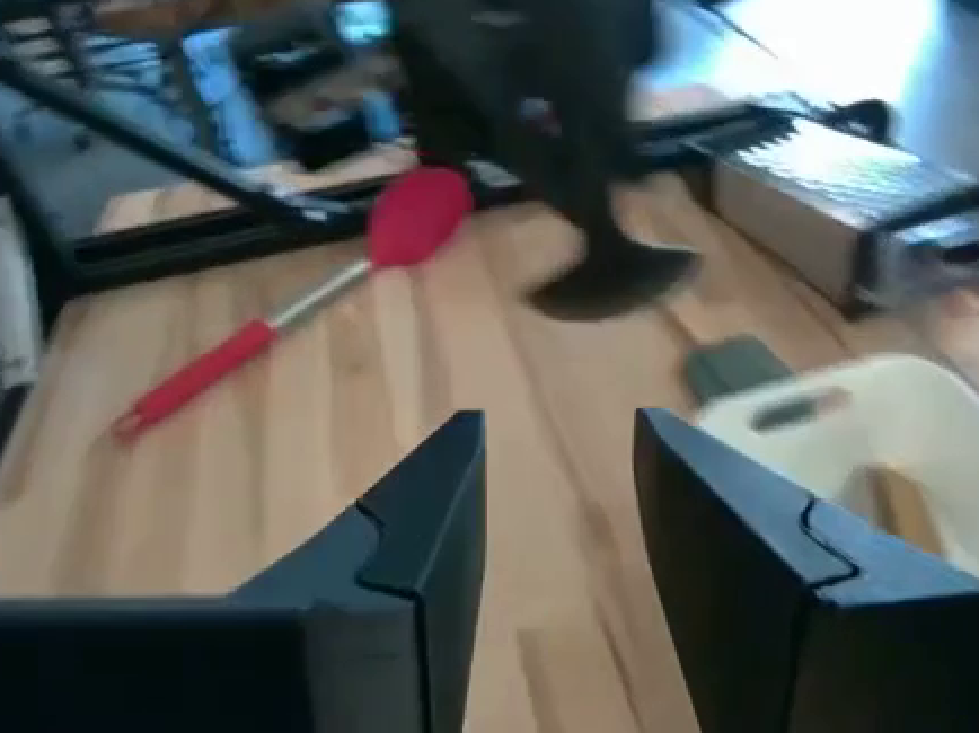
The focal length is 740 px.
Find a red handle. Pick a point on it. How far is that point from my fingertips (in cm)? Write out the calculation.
Where the fingertips would meet: at (576, 445), depth: about 10.9 cm
Red handle: at (170, 395), depth: about 51.9 cm
Forward = object depth - fingertip depth = 51.9 - 10.9 = 41.0 cm
Right of the fingertips: about -24.8 cm
Down from the fingertips: about 3.5 cm
Straight-line distance = sqrt(forward^2 + right^2 + down^2) = sqrt(41.0^2 + (-24.8)^2 + 3.5^2) = 48.0 cm
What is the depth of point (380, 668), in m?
0.048
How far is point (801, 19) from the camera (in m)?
3.262
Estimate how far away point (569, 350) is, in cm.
53.1
